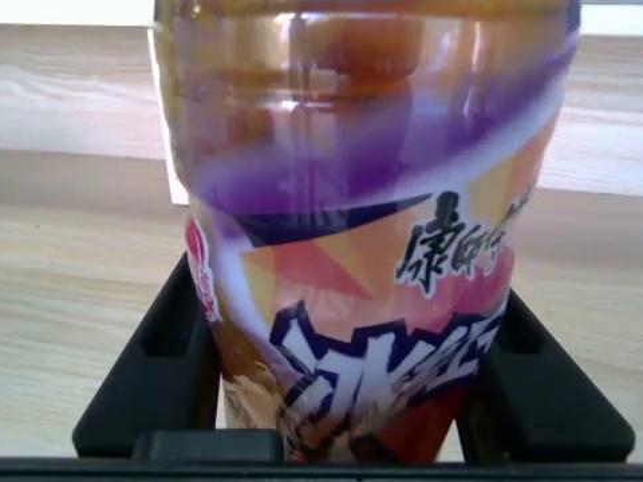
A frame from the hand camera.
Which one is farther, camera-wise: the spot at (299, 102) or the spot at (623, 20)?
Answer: spot at (623, 20)
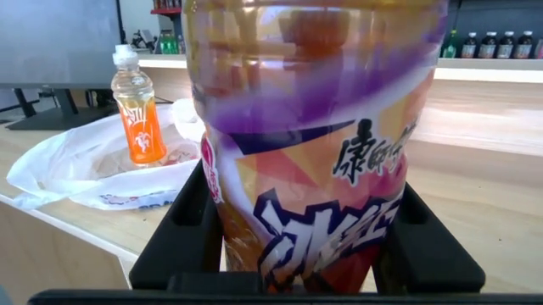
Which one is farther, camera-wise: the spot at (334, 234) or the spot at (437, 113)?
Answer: spot at (437, 113)
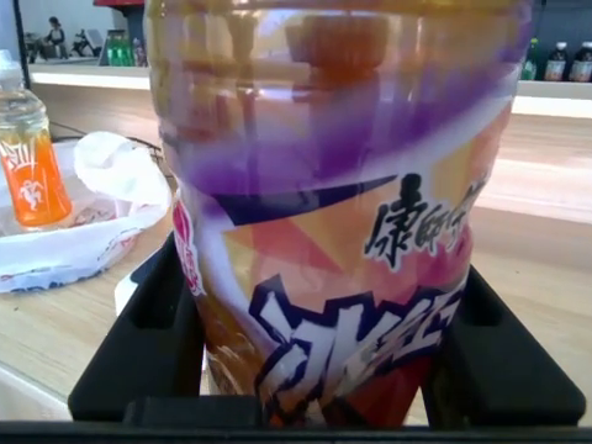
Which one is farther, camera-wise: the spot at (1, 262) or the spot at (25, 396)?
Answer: spot at (1, 262)
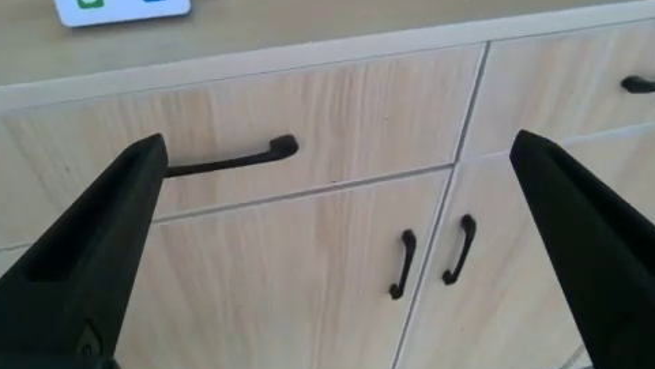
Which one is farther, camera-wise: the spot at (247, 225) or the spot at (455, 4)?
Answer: spot at (247, 225)
